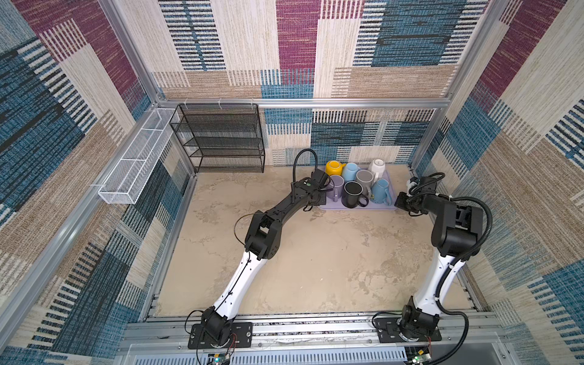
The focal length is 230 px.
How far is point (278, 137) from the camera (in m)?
1.131
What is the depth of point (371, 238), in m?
0.973
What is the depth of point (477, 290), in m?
0.857
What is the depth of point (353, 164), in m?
1.096
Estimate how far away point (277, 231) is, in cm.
65.0
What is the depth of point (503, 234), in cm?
73.7
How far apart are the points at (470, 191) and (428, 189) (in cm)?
17.1
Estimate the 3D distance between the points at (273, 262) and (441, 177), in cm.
71.3
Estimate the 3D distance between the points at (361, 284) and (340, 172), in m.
0.504
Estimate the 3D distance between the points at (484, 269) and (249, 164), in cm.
109.9
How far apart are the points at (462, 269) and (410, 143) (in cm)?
61.3
